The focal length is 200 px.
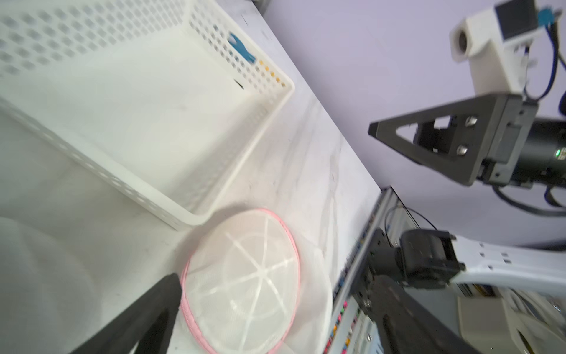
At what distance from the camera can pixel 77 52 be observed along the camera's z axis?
251 millimetres

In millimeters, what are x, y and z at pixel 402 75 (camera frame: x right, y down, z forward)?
(335, -250, 536)

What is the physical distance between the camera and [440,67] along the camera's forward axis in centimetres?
48.6

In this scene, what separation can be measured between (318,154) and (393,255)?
259 millimetres

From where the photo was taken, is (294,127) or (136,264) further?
(294,127)

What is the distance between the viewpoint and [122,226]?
0.738ft

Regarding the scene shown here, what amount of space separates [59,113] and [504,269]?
63.7 cm

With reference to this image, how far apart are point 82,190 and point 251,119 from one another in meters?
0.280

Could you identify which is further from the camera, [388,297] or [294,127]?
[294,127]

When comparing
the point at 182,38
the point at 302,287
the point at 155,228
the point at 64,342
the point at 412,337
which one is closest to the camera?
the point at 412,337

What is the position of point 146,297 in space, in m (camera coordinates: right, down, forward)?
(-0.051, 0.044, 0.077)

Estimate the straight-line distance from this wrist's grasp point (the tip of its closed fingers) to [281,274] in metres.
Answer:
0.171

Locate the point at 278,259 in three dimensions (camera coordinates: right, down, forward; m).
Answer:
(0.000, 0.103, 0.259)

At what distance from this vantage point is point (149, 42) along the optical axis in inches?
13.31

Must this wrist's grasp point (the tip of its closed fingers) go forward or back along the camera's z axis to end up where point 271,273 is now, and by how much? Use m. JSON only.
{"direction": "forward", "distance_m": 0.150}

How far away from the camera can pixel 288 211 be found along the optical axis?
0.371 m

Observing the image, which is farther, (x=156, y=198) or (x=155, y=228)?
(x=155, y=228)

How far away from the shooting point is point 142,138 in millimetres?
274

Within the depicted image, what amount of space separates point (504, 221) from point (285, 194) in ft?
2.025

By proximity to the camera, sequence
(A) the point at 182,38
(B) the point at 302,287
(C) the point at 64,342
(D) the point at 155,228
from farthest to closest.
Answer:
(A) the point at 182,38 → (B) the point at 302,287 → (D) the point at 155,228 → (C) the point at 64,342

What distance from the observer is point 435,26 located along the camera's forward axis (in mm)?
463

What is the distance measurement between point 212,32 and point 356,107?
45.6 cm

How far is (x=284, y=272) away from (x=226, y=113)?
27.9cm

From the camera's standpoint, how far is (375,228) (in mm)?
511

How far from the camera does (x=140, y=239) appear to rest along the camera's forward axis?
229 mm

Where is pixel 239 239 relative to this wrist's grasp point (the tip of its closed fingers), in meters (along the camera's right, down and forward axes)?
(-0.048, 0.024, 0.150)

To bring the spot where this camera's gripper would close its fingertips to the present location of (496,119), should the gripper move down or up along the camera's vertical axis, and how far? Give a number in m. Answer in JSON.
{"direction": "up", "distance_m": 0.088}
